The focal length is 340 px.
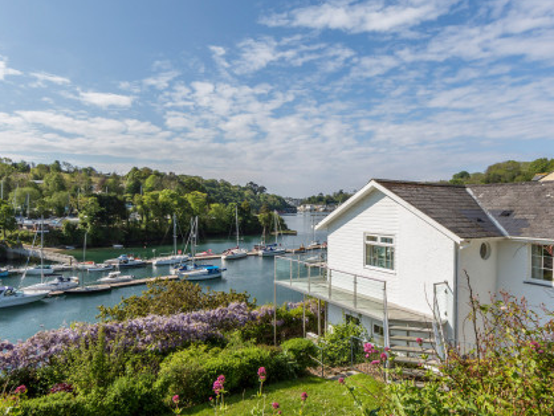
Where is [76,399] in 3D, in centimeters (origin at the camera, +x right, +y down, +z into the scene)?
(-441, 422, 717)

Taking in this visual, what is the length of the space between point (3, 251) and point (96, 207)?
17399 mm

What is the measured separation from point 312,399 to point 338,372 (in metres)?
2.36

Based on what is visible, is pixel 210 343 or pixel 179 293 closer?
pixel 210 343

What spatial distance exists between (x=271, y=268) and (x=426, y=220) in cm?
4341

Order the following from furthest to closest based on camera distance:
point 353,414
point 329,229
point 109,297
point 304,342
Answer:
1. point 109,297
2. point 329,229
3. point 304,342
4. point 353,414

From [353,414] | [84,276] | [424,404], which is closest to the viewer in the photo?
[424,404]

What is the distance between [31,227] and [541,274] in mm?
85342

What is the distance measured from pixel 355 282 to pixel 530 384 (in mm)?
8922

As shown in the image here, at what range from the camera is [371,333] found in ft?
38.3

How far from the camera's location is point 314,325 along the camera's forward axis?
49.1 ft

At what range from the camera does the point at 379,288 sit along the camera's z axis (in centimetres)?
1122

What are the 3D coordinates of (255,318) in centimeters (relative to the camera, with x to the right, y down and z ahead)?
(-95, 463, 1397)

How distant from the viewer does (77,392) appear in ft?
25.7

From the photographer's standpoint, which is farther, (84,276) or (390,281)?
(84,276)

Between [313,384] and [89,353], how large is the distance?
19.8 feet

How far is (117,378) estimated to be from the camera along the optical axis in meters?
8.25

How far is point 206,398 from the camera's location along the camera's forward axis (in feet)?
28.1

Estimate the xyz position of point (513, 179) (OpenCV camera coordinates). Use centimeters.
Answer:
(3229, -365, 4882)

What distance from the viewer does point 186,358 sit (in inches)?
373

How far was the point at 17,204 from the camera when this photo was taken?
3037 inches

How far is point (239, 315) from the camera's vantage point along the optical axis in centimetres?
1356

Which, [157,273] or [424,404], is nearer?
[424,404]
